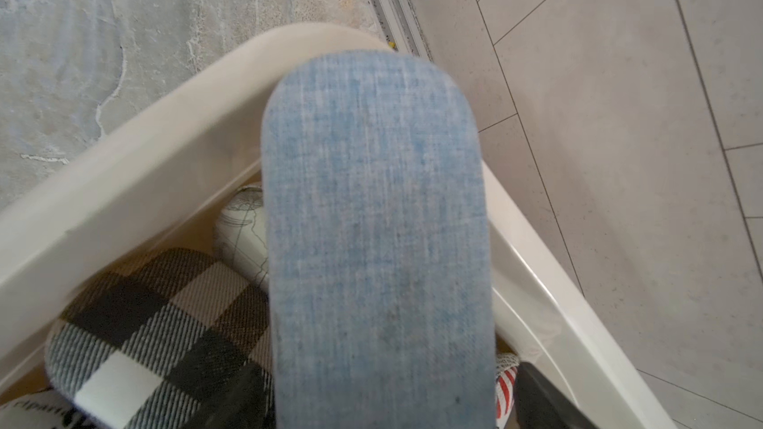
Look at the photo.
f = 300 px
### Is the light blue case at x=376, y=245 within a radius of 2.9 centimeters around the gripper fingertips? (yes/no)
No.

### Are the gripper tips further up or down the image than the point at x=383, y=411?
Up.

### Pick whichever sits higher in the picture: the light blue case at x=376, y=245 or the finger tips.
The light blue case at x=376, y=245.

